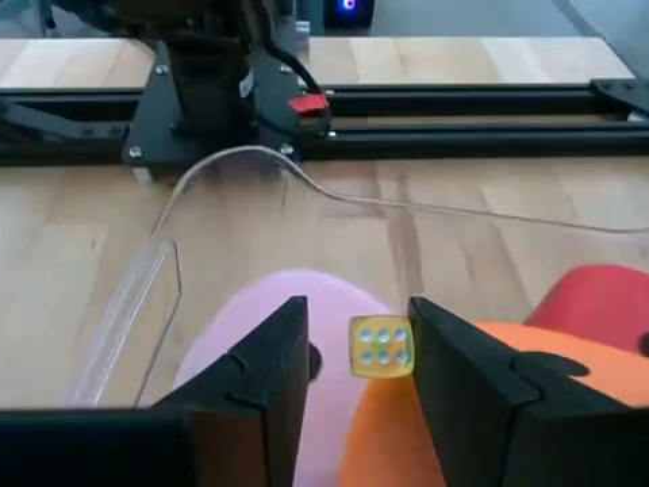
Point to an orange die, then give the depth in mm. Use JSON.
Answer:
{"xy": [380, 348], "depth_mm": 100}

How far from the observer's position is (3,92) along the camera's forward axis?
35.4cm

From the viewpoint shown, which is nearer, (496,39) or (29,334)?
(29,334)

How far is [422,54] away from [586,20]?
2371mm

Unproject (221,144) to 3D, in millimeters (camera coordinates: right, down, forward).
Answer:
(-75, -72, 316)

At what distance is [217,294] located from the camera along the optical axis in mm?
270

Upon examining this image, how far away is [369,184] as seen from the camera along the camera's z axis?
329mm

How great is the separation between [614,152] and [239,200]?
0.989ft

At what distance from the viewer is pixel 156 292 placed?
0.27 meters

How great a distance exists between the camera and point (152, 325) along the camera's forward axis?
0.26 m

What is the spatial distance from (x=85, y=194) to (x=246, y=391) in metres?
0.30

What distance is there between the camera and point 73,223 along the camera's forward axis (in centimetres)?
29.7

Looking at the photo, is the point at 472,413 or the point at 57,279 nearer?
the point at 472,413

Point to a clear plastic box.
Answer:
(137, 318)

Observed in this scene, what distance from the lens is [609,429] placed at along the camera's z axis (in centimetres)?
4.3

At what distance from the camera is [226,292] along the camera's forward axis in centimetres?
27.1

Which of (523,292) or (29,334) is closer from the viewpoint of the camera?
(29,334)

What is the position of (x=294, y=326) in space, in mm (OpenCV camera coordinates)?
(-6, 16, 87)

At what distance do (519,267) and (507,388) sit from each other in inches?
9.84
